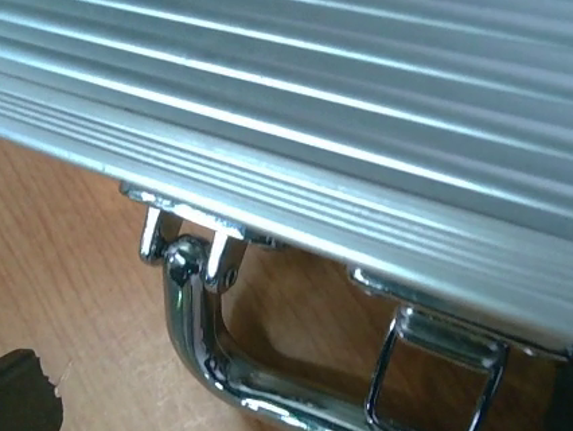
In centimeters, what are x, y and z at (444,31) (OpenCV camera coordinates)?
(1.8, -2.1, 5.8)

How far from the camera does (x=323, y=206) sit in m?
0.061

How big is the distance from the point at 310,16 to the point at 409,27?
1.2 cm

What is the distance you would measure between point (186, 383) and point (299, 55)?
9.0 centimetres

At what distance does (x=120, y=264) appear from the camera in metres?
0.135

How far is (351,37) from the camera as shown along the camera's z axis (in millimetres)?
61

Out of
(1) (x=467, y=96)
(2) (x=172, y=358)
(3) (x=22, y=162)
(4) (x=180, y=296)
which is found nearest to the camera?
(1) (x=467, y=96)

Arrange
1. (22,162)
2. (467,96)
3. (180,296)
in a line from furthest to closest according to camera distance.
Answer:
(22,162) → (180,296) → (467,96)

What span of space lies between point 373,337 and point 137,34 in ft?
0.254

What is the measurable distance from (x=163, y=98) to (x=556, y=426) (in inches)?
3.35

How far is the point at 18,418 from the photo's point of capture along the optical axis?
0.274 ft

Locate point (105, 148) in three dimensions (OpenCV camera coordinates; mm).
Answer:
(-23, -9, 68)

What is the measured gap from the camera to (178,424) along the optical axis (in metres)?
0.126

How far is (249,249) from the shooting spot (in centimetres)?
12.4

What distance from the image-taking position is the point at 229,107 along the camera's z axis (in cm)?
6.5

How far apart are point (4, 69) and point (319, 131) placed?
4.5 cm

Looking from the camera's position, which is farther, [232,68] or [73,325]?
[73,325]

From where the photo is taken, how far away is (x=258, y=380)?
111 mm

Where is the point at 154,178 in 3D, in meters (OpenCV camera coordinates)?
(-0.017, -0.005, 0.066)

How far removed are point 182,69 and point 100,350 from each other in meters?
0.093

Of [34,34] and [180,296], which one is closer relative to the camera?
[34,34]

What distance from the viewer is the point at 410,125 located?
60mm

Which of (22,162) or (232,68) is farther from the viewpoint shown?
(22,162)
